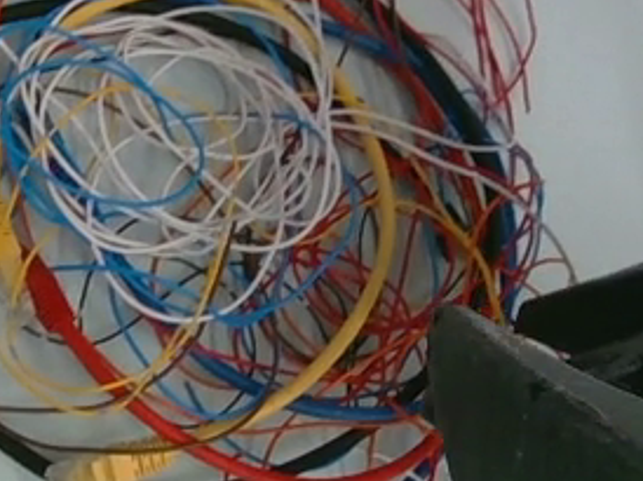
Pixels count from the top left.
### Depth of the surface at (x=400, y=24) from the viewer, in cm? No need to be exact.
41 cm.

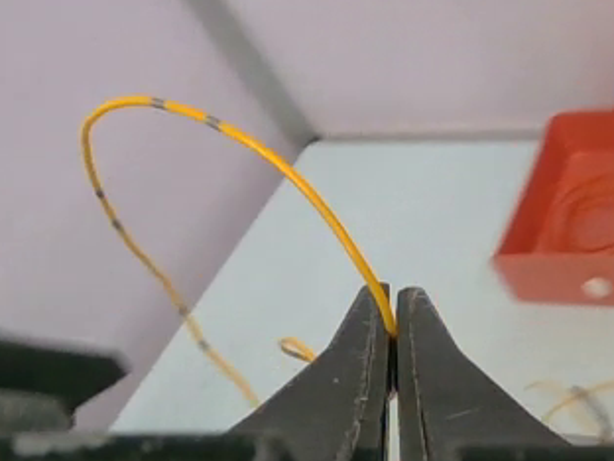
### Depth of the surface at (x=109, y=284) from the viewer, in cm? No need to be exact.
95 cm.

